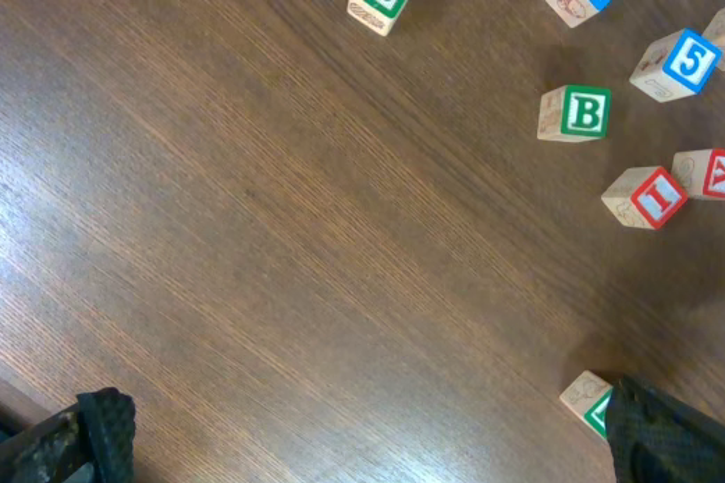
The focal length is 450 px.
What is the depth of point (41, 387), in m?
0.305
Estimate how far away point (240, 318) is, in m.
0.309
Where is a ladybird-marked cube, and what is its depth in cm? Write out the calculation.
Position in the image: (679, 61)
Edges: (647, 49), (704, 83)
Apparent size = √((704 − 647)² + (83 − 49)²) = 66 px
True size ≈ 4.2 cm
Depth = focal length × true size ÷ apparent size = 450 × 4.2 ÷ 66 = 28.6 cm
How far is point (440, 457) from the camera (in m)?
0.335
